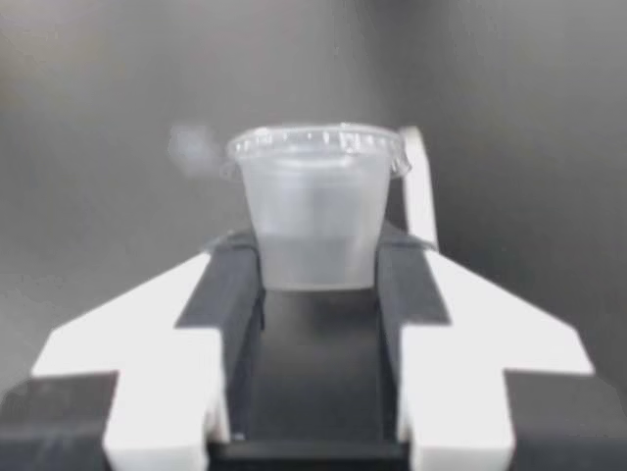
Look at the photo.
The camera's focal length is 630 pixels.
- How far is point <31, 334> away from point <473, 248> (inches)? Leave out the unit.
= 7
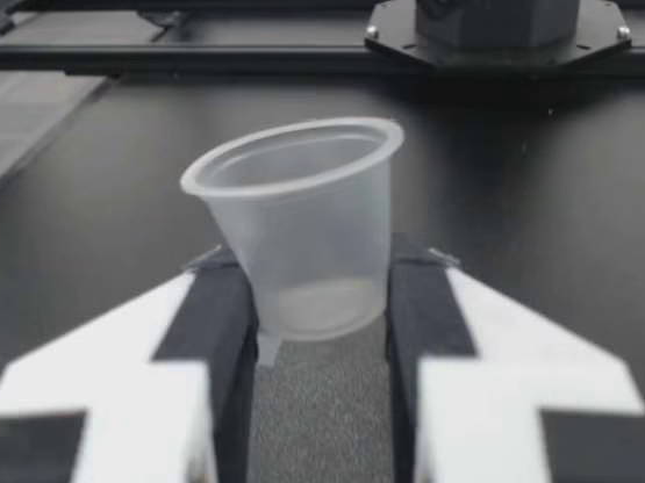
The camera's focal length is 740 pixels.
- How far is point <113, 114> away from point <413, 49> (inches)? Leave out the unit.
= 9
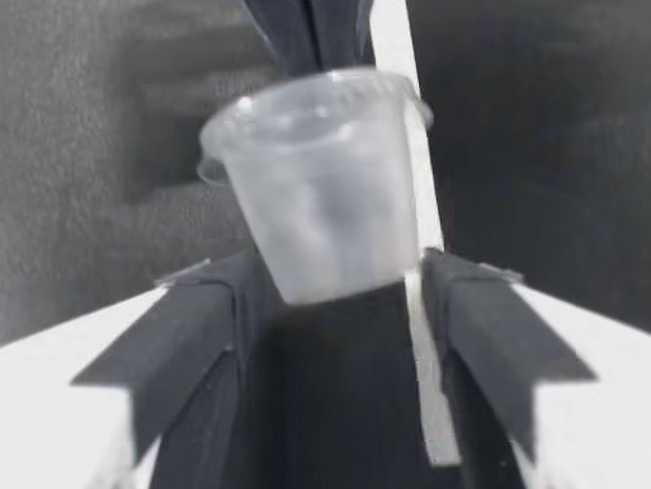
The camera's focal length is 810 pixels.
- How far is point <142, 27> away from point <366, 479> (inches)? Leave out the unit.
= 5
